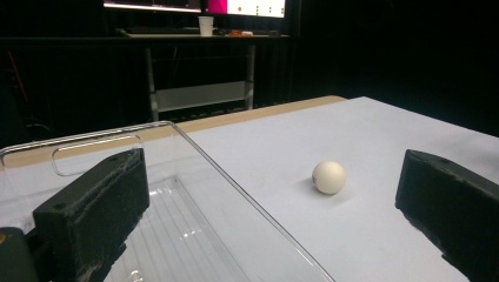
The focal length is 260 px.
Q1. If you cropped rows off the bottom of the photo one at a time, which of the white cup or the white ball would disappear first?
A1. the white ball

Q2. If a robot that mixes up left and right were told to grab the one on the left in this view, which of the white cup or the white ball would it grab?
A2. the white ball

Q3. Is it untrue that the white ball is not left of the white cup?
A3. no

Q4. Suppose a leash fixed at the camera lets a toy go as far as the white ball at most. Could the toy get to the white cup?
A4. no

